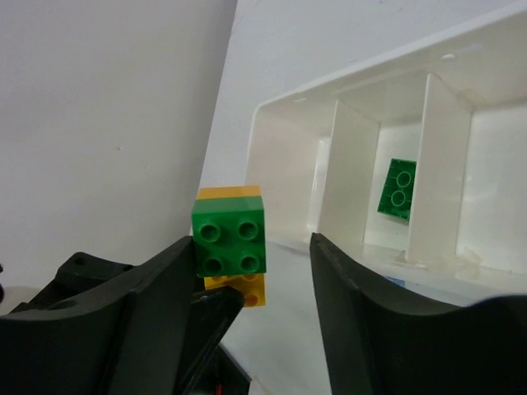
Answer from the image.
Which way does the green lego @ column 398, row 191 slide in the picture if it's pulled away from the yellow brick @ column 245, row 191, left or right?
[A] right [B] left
[A]

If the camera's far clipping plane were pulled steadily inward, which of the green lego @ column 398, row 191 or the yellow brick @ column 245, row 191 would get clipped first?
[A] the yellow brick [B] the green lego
[B]

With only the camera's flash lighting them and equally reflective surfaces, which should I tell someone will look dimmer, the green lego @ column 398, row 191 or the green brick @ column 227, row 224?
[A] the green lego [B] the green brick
[A]

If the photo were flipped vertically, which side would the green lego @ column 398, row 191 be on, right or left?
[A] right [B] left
[A]

